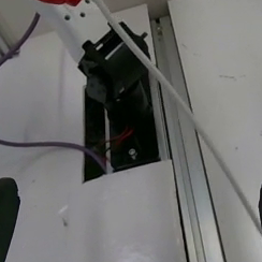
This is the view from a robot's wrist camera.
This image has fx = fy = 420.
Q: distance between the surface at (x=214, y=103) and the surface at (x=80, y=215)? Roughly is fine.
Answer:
0.25 m
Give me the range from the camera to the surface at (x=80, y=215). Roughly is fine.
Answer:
0.55 m
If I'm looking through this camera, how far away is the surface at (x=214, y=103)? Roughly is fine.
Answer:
0.61 m
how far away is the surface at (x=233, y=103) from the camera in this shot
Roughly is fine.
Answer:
0.60 m
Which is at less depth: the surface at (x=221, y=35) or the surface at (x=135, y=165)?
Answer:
the surface at (x=135, y=165)
